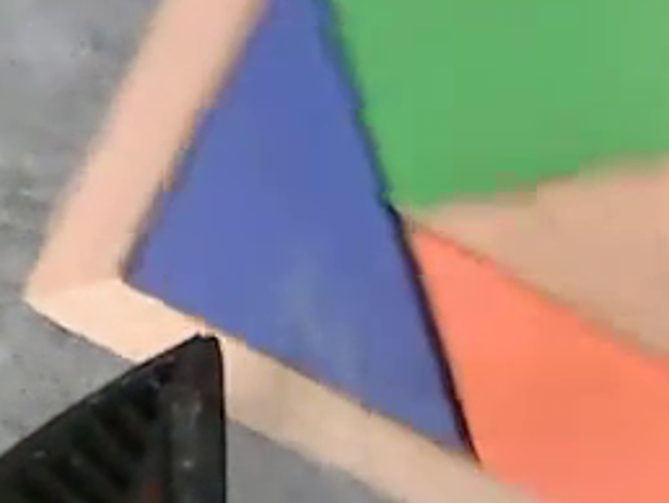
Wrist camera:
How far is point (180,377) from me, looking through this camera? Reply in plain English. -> The camera sees point (180,377) at a depth of 0.119 metres.
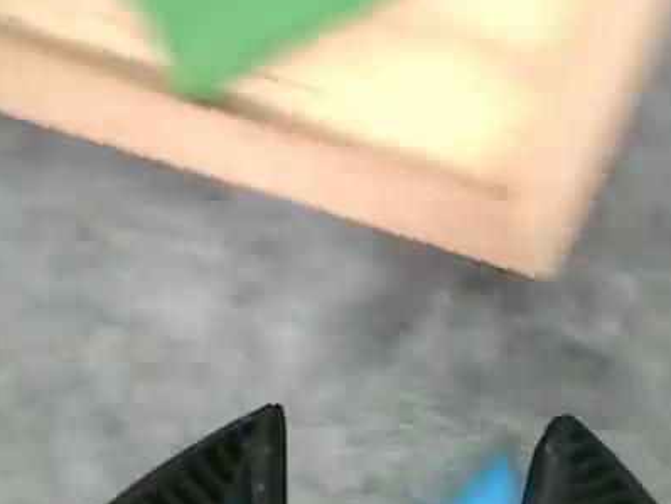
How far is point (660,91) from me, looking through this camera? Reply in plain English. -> The camera sees point (660,91) at a depth of 0.137 metres.
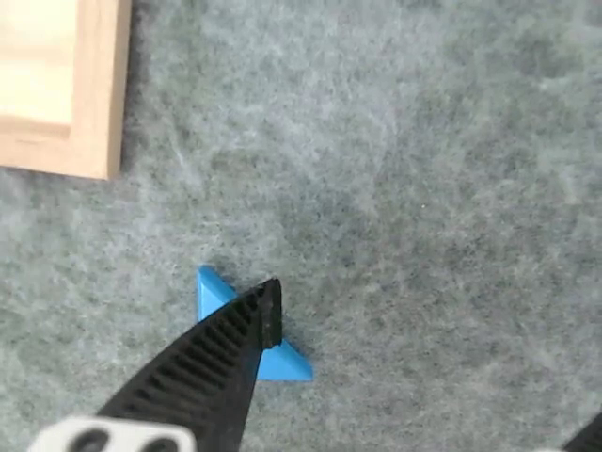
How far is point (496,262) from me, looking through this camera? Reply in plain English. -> The camera sees point (496,262) at a depth of 0.140 metres.
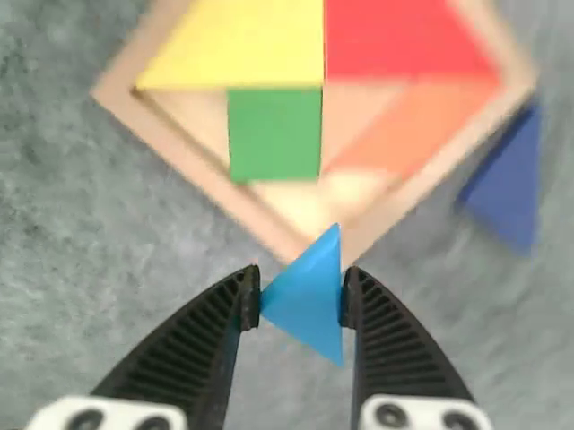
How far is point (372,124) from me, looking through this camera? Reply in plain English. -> The camera sees point (372,124) at a depth of 0.175 metres.
